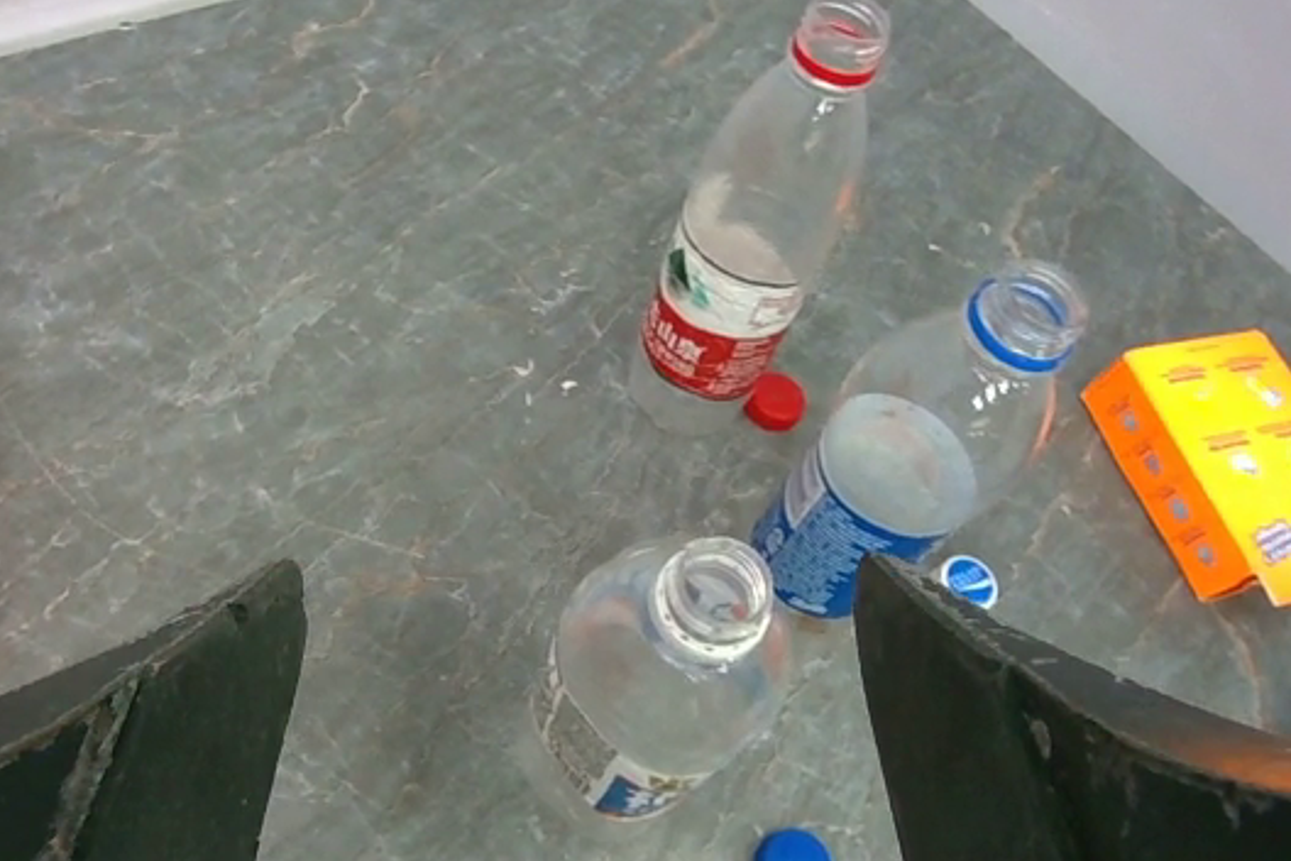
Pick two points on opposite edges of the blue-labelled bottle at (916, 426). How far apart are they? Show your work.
Real span ~ 6.4 cm
Edge pixels: (863, 357), (981, 510)
Span in the image = sqrt((981 - 863)**2 + (510 - 357)**2) = 193 px
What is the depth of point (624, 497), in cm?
47.2
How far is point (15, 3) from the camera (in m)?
0.556
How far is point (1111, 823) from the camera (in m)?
0.080
